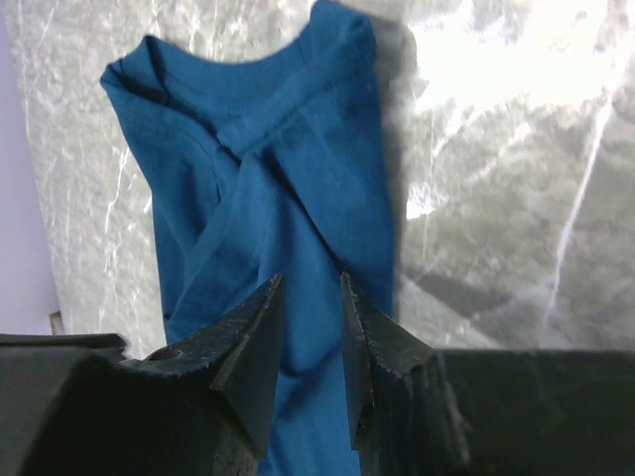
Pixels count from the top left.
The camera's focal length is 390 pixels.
What's the camera depth reading for the spot at pixel (258, 29)?
A: 0.178 m
B: 0.370 m
C: 1.604 m
D: 0.770 m
A
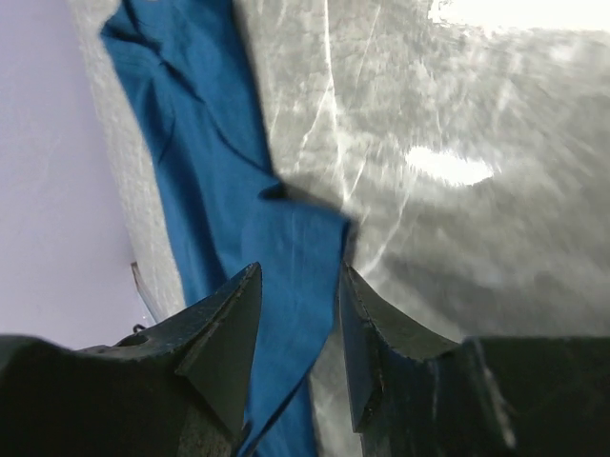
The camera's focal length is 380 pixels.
What's the camera depth reading for the spot at pixel (337, 342)?
A: 0.070 m
B: 0.201 m
C: 0.100 m
D: 0.142 m
B
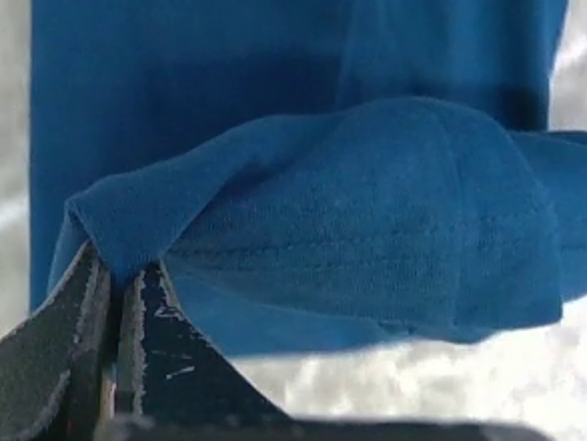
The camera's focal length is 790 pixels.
What's the camera depth reading for the spot at pixel (79, 321)?
A: 0.101 m
B: 0.386 m
C: 0.754 m
D: 0.197 m
A
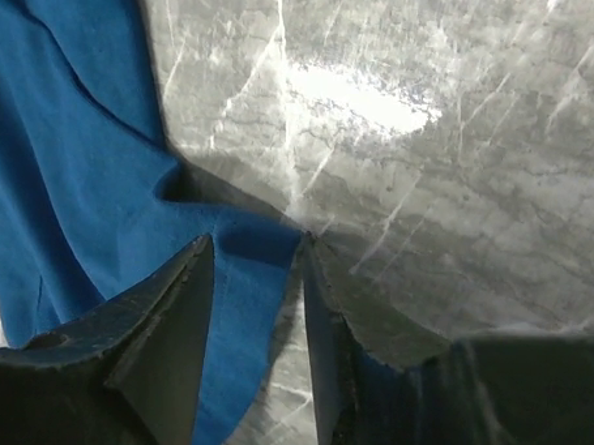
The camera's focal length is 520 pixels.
What's the camera depth reading for the spot at pixel (186, 175)?
A: 0.372 m
B: 0.178 m
B
